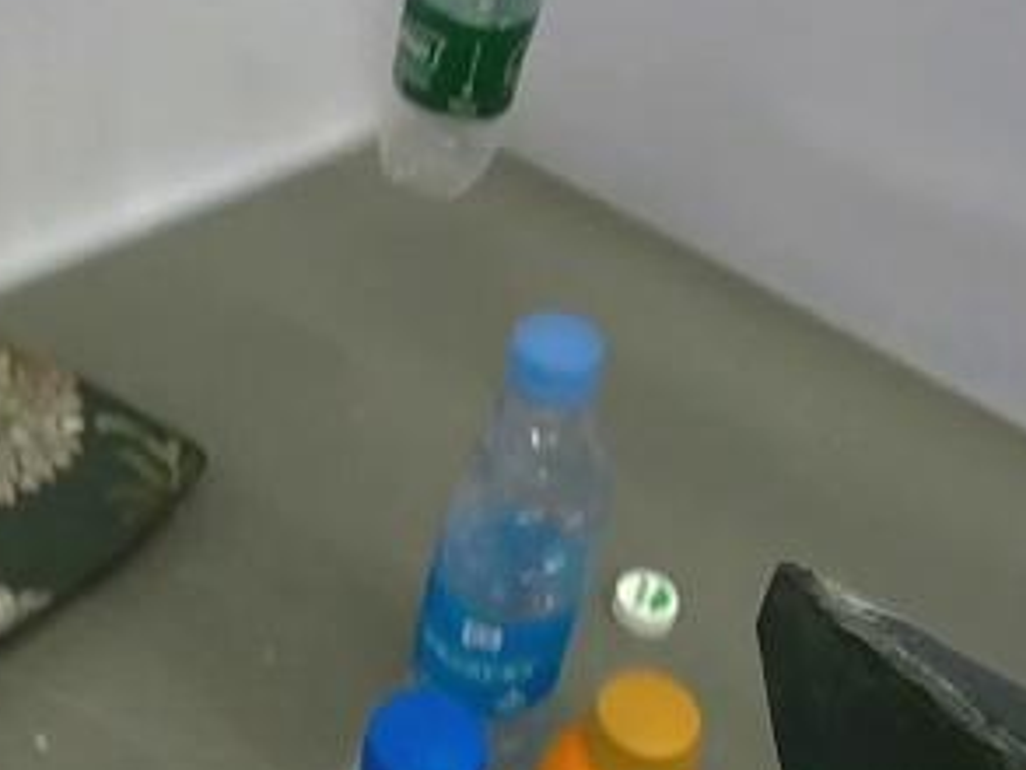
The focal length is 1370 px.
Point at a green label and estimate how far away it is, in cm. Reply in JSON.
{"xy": [456, 68], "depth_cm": 65.7}
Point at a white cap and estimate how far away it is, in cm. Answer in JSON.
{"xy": [642, 603], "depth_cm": 68.2}
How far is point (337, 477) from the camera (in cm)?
74.9
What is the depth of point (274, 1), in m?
0.945
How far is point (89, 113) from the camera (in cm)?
87.9
